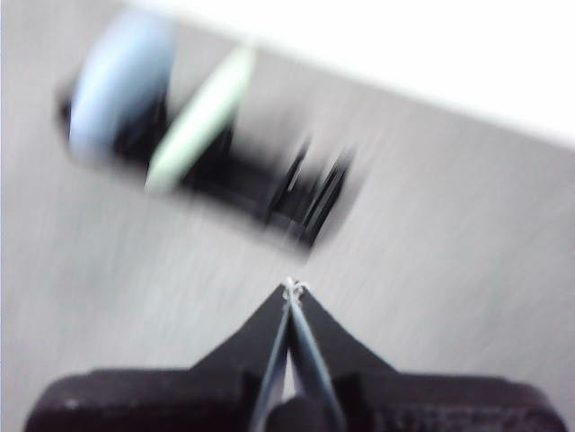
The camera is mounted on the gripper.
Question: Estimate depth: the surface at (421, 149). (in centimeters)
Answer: 66.2

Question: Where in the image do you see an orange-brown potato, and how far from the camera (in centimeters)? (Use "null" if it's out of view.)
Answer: null

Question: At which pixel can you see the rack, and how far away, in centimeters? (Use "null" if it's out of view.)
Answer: (270, 193), 56.8 centimetres

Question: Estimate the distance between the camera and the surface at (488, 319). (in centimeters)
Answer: 49.4

